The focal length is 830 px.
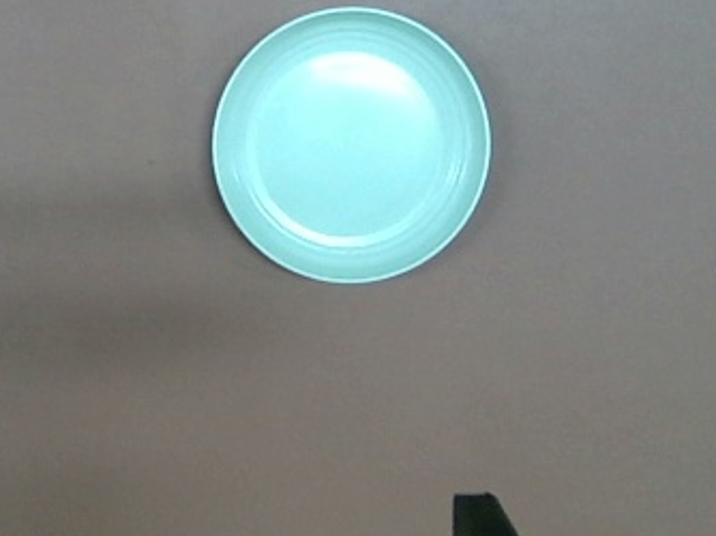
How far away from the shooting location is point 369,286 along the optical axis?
640 mm

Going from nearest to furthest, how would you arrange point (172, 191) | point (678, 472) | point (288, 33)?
point (288, 33), point (172, 191), point (678, 472)

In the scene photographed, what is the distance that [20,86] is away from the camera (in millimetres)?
584

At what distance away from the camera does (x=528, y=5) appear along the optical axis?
0.60m

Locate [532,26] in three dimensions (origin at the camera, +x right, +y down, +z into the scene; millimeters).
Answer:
(126, -176, 603)

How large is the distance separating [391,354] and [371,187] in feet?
0.44

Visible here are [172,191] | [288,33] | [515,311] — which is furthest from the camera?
[515,311]

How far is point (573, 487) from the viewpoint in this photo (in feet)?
2.27

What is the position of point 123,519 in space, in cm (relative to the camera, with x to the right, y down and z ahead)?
(-19.2, 20.5, 67.1)

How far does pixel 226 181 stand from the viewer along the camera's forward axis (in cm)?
59.1

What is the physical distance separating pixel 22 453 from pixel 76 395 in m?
0.07

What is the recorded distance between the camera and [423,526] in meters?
0.69

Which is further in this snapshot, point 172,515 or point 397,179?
point 172,515

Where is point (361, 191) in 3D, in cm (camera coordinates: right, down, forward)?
(0.1, -5.7, 61.3)

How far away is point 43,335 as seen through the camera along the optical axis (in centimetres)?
63.0

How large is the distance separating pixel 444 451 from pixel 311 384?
119mm

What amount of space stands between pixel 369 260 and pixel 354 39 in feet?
0.53

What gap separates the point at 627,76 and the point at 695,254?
146mm

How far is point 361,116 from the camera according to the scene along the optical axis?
0.60 metres

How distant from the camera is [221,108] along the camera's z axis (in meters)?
0.58

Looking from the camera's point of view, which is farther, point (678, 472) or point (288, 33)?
point (678, 472)

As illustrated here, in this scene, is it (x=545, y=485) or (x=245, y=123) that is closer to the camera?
(x=245, y=123)

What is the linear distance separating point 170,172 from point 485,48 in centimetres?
25.0
